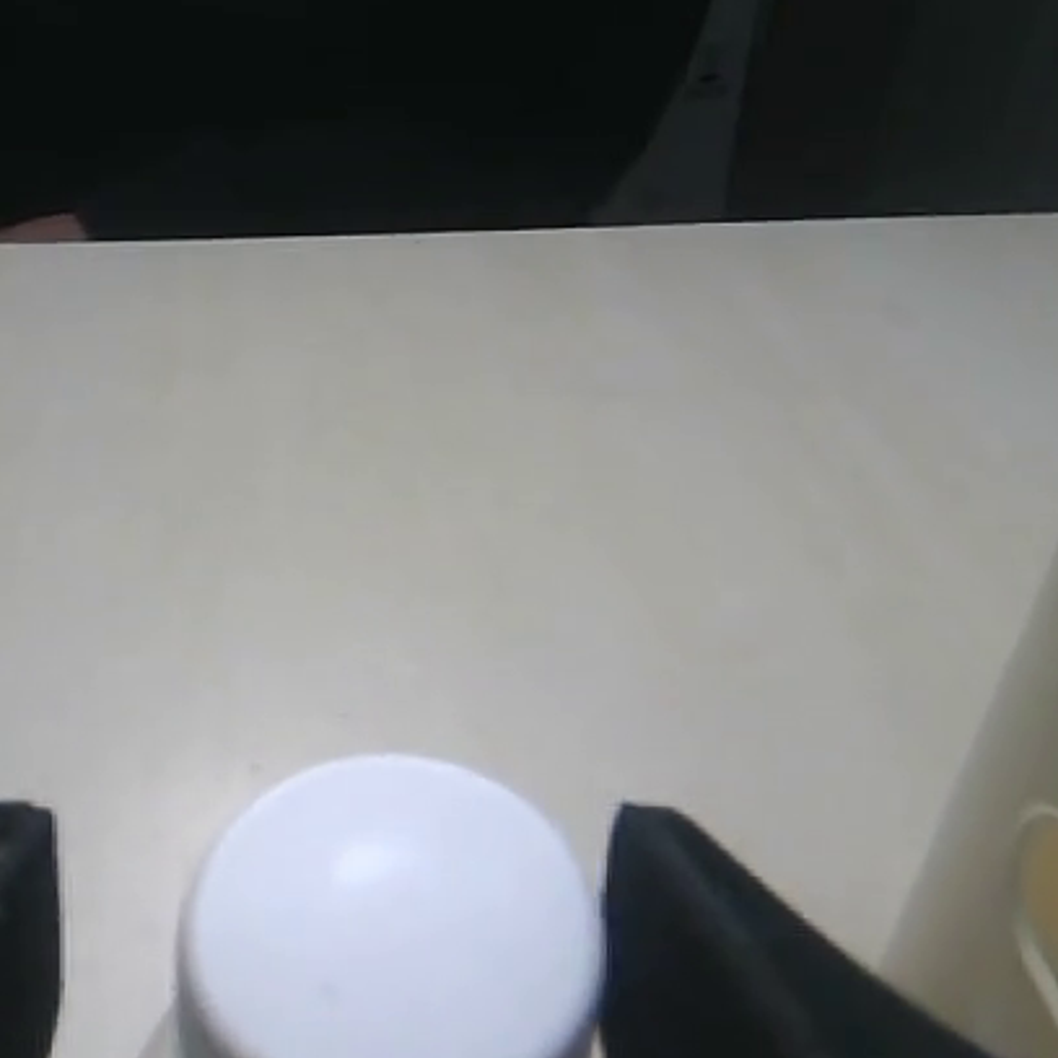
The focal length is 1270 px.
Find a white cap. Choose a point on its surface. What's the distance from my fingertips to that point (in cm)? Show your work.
Where the fingertips would meet: at (337, 891), depth ≈ 12.0 cm
White cap: at (387, 958), depth ≈ 11.3 cm
Forward = object depth - fingertip depth = 11.3 - 12.0 = -0.7 cm
Right of the fingertips ≈ 0.4 cm
Down from the fingertips ≈ 0.4 cm
Total distance = √(forward² + right² + down²) = √((-0.7)² + 0.4² + 0.4²) = 0.9 cm
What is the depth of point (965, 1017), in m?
0.201
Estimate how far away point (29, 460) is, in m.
0.418
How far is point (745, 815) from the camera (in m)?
0.314
